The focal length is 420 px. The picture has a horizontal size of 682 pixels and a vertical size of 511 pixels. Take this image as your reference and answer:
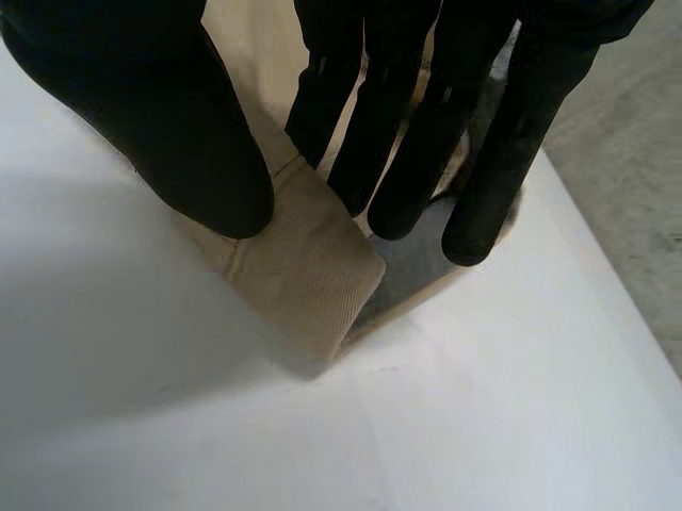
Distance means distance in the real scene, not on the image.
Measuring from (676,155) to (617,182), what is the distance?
68mm

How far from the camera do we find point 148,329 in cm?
11.2

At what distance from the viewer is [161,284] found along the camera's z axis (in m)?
0.120

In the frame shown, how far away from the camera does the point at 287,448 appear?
121 mm

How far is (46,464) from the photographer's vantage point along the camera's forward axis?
0.088 metres

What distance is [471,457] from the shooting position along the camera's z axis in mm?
170

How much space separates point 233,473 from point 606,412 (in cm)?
29.1

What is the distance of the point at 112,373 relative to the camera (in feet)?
0.337

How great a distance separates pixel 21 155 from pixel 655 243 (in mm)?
650

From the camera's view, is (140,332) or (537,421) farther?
(537,421)

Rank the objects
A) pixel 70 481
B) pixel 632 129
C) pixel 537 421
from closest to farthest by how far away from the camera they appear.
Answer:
pixel 70 481 → pixel 537 421 → pixel 632 129

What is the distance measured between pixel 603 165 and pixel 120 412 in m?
0.654

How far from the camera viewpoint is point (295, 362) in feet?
0.443

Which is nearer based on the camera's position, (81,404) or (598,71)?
(81,404)

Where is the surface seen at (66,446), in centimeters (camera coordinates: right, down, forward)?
(-6.0, 4.3, 9.2)

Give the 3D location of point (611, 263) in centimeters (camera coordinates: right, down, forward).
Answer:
(37.2, 1.6, 56.6)

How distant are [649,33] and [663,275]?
312mm

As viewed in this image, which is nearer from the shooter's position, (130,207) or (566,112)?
(130,207)

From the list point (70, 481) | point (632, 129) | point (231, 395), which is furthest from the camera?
point (632, 129)

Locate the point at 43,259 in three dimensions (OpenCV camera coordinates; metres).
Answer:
(-0.074, 0.002, 0.105)

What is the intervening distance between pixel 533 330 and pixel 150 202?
0.246 m

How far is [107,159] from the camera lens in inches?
5.08

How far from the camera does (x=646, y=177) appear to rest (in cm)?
54.1
